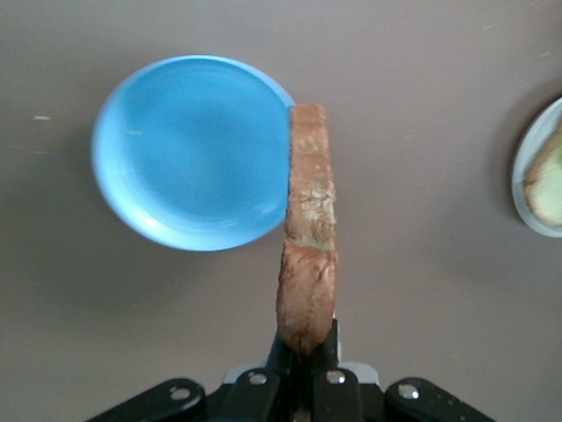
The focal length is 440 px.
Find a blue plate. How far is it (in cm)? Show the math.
Pixel: (191, 134)
Edge pixels: (185, 248), (196, 55)
Size in pixels = sqrt((196 - 185)**2 + (248 - 55)**2) = 193 px
True size ~ 19.5 cm
Distance = focal length * true size / size in pixels = 440 * 19.5 / 193 = 44.5 cm
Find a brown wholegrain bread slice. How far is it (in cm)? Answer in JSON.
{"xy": [306, 280], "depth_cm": 13.2}
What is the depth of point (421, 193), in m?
0.533
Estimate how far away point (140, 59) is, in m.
0.406
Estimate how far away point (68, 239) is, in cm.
44.3
